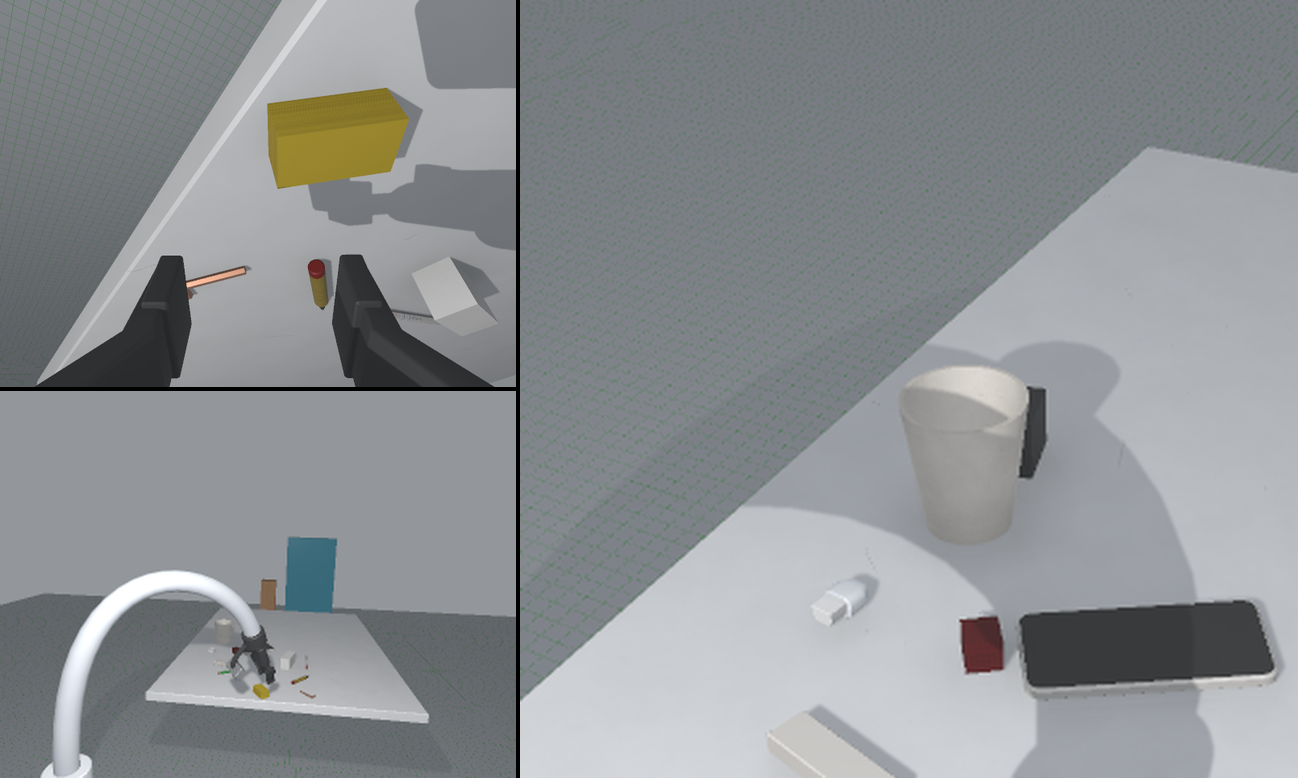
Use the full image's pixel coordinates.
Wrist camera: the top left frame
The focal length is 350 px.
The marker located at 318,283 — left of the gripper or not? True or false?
false
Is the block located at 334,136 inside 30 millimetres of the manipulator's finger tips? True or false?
false
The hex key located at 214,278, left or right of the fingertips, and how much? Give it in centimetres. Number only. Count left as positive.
3.1
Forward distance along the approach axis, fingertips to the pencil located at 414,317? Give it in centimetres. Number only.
19.7
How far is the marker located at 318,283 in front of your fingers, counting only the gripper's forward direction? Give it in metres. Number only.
0.122
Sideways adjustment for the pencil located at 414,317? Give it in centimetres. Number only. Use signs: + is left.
-16.6
